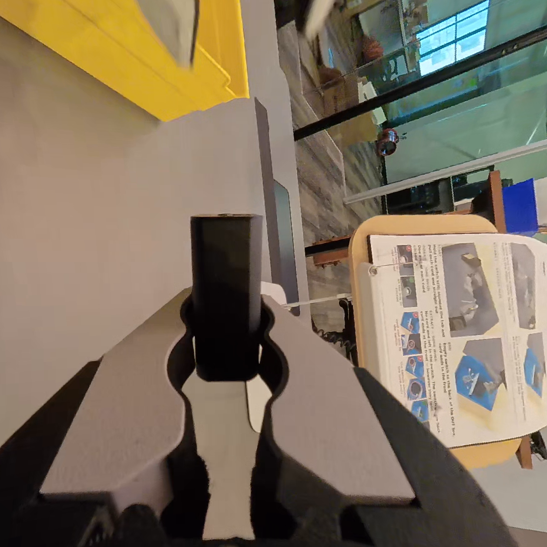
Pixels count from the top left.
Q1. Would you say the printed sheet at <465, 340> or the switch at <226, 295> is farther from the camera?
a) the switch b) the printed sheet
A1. b)

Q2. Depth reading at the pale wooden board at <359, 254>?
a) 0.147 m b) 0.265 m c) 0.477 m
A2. c)

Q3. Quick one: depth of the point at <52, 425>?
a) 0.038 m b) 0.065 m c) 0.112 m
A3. b)

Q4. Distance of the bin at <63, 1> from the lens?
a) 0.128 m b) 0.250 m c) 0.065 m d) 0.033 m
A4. b)

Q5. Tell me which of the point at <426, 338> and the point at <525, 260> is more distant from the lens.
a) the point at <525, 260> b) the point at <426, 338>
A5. a)

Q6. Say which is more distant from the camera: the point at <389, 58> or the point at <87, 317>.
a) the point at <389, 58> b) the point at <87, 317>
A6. a)

